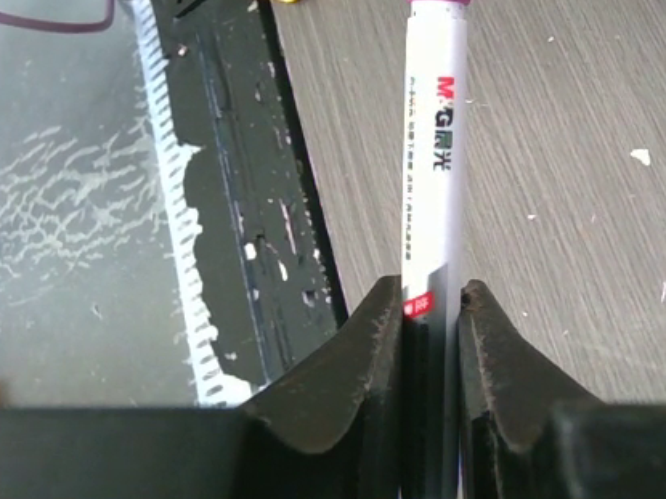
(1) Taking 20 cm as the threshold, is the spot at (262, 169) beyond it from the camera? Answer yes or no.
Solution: yes
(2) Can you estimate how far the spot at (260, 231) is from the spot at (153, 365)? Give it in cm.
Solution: approx 13.3 cm
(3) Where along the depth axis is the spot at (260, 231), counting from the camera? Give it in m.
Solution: It's 0.473 m away.
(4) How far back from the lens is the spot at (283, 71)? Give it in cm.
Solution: The depth is 48.8 cm.
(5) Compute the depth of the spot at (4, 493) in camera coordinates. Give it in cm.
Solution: About 3.5 cm from the camera.
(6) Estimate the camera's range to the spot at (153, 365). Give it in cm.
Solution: It's 52.4 cm away.
